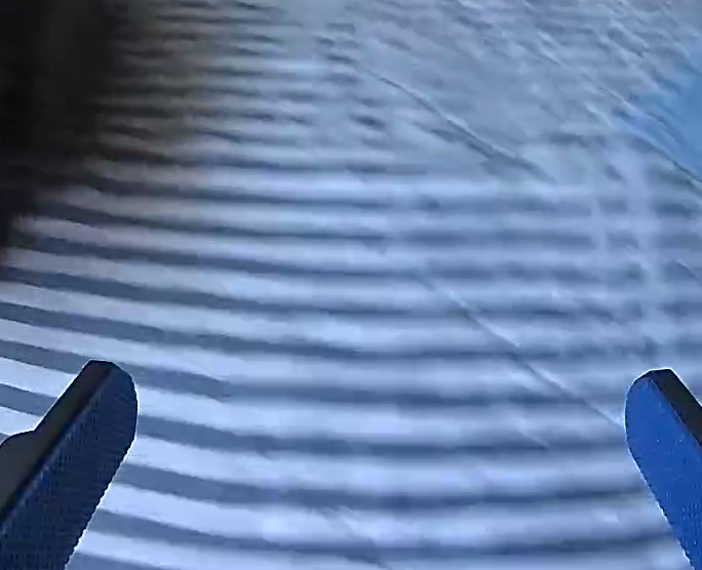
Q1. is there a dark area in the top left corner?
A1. yes, there is

Q2. Which of the point at column 347, row 429 and the point at column 650, row 207 is at the front, depth-wise?
A2. point at column 347, row 429

Q3. How long would a straight line from the point at column 324, row 502 to the striped sheet at column 379, row 156 be (centimetres)?
A3. 19.7

Q4. distance from the point at column 651, row 155 to the point at column 650, row 207 (centimetres)?
A4. 4.5

Q5. 62 centimeters: is the striped sheet at column 379, row 156 farther than that from the camera? Write 1 for yes and 0 for no.
A5. 0

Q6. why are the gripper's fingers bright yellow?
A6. they aren't yellow, the gripper's fingers are blue with dark edges.

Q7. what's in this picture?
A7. two blue gripper fingers reach in over a pale, bluish-white surface with dark stripes across it, with a dark area at the top left and a patch of blue at the upper right.

